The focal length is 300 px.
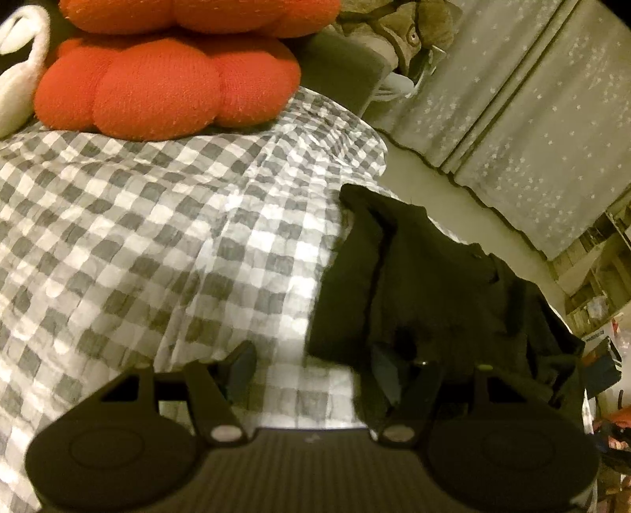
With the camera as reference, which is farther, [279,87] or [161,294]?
[279,87]

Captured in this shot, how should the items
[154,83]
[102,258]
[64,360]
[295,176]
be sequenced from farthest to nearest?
1. [295,176]
2. [154,83]
3. [102,258]
4. [64,360]

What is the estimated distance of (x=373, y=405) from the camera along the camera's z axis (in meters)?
0.158

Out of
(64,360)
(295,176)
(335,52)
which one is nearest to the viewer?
(64,360)

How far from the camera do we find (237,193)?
0.693 ft

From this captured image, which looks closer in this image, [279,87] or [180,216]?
[180,216]

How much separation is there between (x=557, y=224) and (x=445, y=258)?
199.5 centimetres

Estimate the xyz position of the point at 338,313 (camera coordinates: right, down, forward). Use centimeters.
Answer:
(1.6, 2.1, 18.0)

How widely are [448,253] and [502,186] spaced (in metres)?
1.673

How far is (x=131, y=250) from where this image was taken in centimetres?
16.7

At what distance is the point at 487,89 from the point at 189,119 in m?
1.652

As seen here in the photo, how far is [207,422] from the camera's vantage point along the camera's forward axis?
0.063 m

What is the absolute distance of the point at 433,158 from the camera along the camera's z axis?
1544 millimetres

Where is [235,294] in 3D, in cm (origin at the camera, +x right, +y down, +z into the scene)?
(-4.4, 0.9, 16.7)

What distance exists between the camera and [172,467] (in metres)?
0.046

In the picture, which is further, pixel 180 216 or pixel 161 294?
pixel 180 216

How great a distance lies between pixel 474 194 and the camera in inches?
65.98

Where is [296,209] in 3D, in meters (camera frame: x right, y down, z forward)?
(-0.012, -0.054, 0.224)

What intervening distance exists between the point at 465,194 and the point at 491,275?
5.258ft

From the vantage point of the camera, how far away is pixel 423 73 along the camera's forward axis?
3.175ft

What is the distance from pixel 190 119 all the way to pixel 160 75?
0.053 metres

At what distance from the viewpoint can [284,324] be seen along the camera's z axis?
0.167m

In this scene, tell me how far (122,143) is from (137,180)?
0.197 feet
